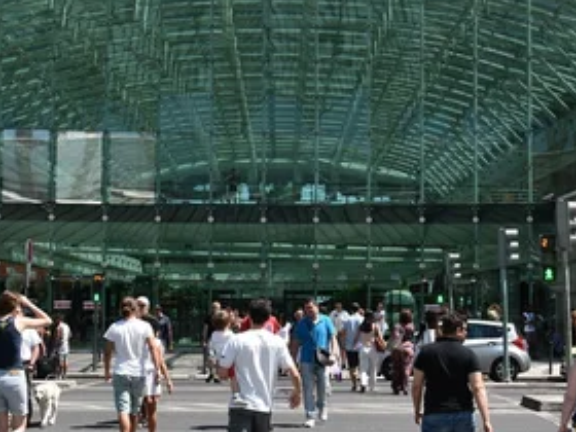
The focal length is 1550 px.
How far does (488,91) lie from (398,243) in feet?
16.2

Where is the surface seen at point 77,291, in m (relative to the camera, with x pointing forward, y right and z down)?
(43.59, -5.91, 2.10)

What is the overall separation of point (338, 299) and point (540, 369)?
27.2 ft

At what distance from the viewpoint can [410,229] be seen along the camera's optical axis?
142ft

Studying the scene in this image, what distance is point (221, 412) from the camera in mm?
23029

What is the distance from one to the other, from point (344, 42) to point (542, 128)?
234 inches

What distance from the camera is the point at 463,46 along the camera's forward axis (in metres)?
43.6

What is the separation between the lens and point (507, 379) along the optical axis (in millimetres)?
31983

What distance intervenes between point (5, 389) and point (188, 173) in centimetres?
2924

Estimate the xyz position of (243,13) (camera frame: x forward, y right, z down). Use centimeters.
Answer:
(4378, -125, -573)

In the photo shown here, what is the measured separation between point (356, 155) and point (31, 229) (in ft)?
30.3

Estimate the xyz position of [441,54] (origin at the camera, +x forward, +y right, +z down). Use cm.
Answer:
(4324, 427, -450)

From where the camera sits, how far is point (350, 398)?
27273 millimetres

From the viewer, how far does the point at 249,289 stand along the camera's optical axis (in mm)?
44499

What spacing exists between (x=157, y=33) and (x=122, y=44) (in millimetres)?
1032

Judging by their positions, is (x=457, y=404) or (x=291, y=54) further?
(x=291, y=54)

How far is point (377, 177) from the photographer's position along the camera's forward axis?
141 ft

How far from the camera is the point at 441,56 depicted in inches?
1701

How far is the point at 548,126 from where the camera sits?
139 feet
